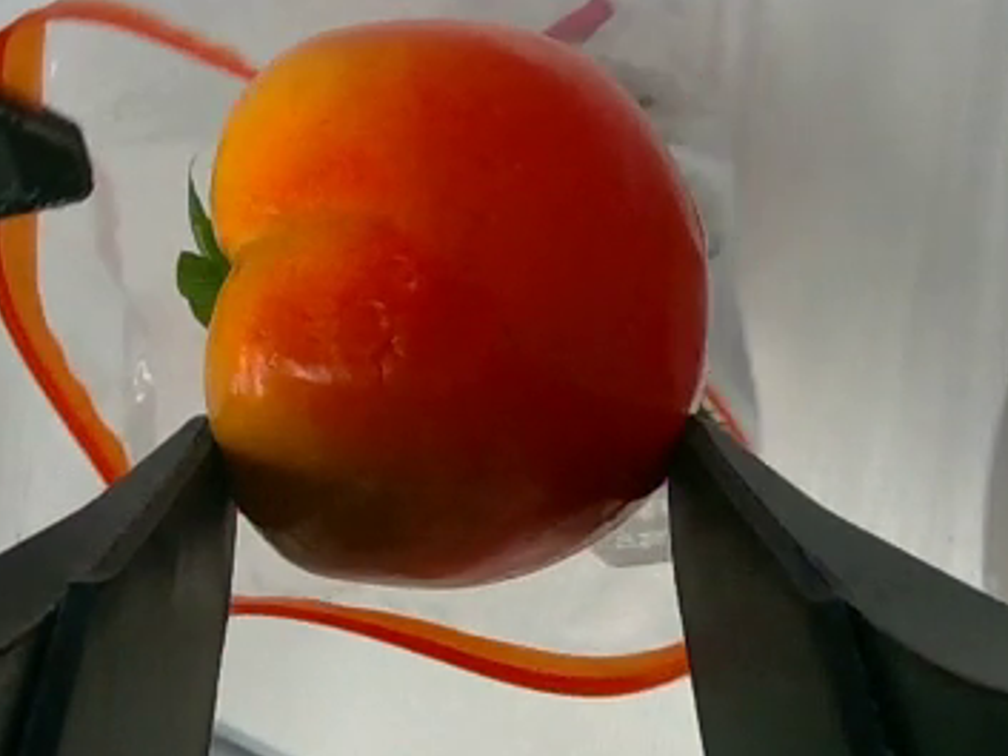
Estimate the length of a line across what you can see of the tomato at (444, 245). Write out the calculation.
Physical span ≈ 6.6 cm
Edge pixels: (444, 21), (444, 583)
Apparent span = 583 - 21 = 562 px
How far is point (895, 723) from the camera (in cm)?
6.8
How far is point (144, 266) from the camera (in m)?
0.565
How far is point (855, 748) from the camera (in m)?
0.075
